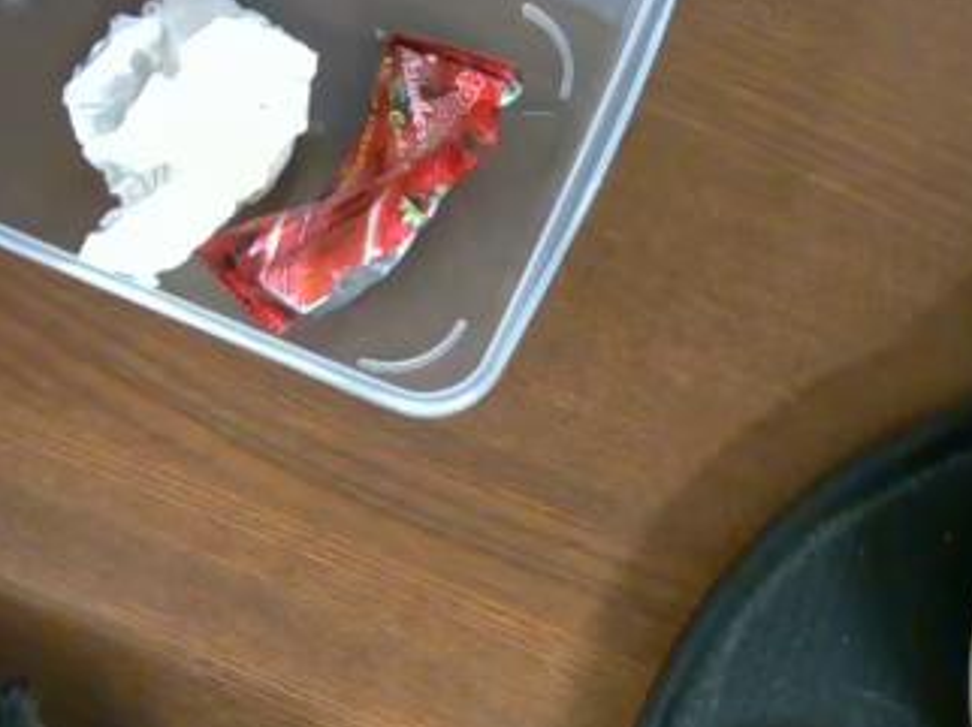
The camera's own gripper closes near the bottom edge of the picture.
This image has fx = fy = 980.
To point right at the tub at (623, 85), the image-frame shift for the gripper is up.
For alignment with the tub at (623, 85), the direction of travel is right.
From the lens, the tub at (623, 85) is about 0.352 m away.
